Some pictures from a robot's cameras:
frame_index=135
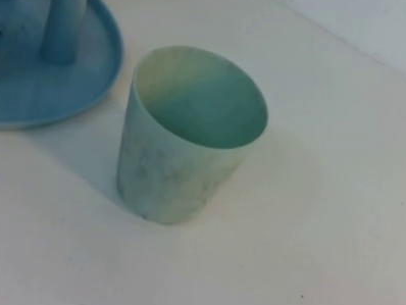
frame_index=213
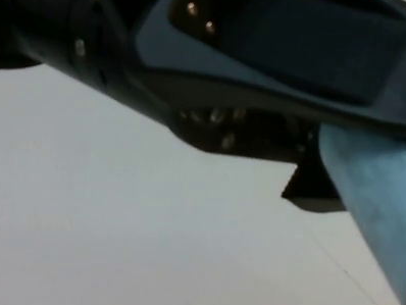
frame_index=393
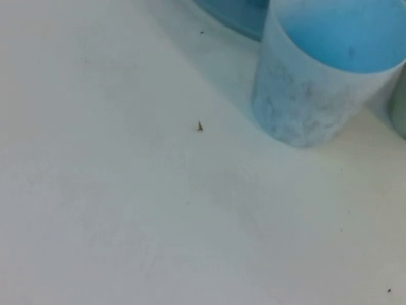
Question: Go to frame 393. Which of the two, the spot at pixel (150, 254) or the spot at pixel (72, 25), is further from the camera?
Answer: the spot at pixel (72, 25)

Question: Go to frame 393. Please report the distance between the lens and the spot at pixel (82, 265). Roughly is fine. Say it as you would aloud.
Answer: three hundred twelve millimetres

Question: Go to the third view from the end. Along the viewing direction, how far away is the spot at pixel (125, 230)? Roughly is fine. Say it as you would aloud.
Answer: three hundred sixty-nine millimetres

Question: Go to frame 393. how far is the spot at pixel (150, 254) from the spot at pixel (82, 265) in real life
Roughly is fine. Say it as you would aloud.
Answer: thirty-four millimetres

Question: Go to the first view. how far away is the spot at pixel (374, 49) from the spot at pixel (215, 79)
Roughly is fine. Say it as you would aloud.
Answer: two hundred eighty-nine millimetres

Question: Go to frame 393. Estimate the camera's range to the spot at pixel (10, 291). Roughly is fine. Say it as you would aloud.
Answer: three hundred millimetres

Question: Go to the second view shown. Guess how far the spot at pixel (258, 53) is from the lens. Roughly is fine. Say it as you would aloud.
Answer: one hundred forty-two millimetres

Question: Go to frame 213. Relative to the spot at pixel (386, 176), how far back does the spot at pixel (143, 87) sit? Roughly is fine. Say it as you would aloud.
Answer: twenty-seven millimetres

